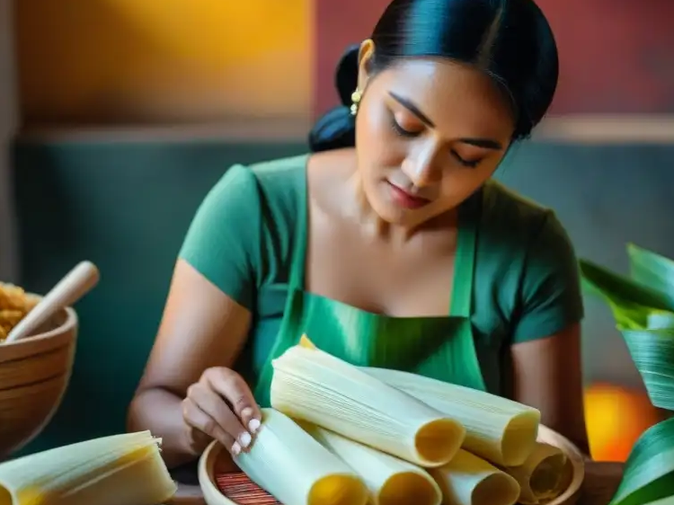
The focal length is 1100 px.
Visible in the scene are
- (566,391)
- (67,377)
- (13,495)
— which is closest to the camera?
(13,495)

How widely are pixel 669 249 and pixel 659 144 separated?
0.22 meters

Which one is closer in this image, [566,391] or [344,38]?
[566,391]

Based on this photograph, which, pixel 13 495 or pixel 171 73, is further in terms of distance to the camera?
pixel 171 73

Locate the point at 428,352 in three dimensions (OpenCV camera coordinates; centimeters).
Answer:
(12, 14, 148)

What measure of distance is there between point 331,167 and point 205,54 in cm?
81

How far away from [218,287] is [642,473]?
68cm

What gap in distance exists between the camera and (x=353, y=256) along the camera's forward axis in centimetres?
152

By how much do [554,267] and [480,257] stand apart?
116 millimetres

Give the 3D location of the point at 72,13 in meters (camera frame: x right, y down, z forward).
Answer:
(-0.53, -0.48, 2.25)

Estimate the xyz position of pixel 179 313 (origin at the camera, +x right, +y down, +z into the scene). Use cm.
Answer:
(-21, 8, 150)

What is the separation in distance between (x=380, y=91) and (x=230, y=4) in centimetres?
104

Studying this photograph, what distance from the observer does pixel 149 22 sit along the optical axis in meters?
2.26

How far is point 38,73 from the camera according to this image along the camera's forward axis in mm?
2281

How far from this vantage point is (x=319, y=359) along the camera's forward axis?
118 centimetres

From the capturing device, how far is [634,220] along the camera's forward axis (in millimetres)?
2160

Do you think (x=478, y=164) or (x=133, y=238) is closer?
(x=478, y=164)

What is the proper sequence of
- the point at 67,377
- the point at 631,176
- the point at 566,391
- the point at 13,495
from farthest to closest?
the point at 631,176 → the point at 566,391 → the point at 67,377 → the point at 13,495

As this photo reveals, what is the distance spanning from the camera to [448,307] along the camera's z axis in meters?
1.51

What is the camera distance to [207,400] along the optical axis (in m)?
1.19

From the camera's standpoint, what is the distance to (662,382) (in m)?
1.10

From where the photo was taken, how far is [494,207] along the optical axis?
155 centimetres

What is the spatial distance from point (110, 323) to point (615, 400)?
1.04 meters
